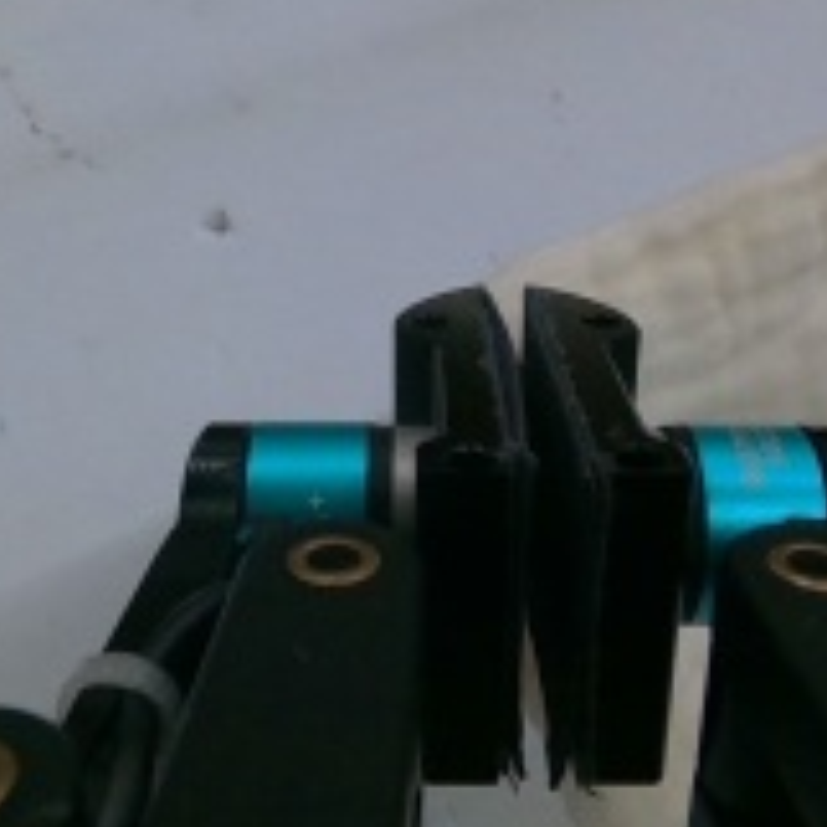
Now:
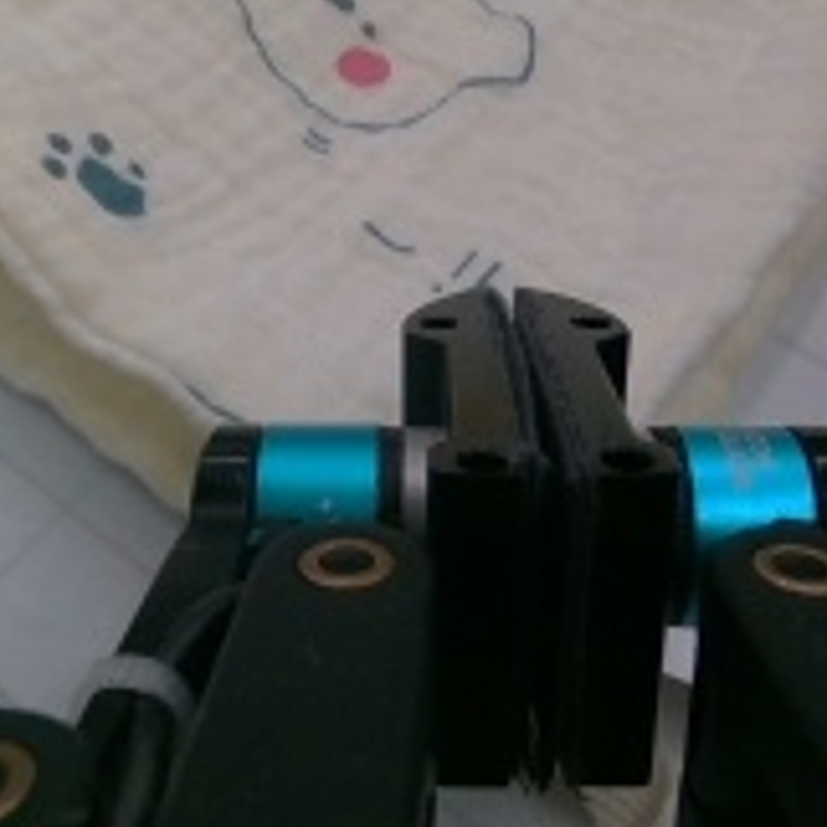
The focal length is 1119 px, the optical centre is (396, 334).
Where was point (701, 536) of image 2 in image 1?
on the gripper
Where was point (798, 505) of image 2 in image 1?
on the gripper
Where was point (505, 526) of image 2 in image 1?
on the gripper
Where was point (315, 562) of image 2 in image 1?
on the gripper
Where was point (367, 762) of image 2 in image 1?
on the gripper
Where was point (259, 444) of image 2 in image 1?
on the gripper
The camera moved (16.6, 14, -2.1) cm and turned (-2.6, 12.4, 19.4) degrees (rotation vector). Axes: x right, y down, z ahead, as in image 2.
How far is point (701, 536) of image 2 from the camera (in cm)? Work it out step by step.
Same point in image 1: it moves with the camera, so can't triangulate
Depth ≈ 7.8 cm
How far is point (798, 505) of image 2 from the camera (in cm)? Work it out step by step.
Same point in image 1: it moves with the camera, so can't triangulate
Depth ≈ 7.8 cm
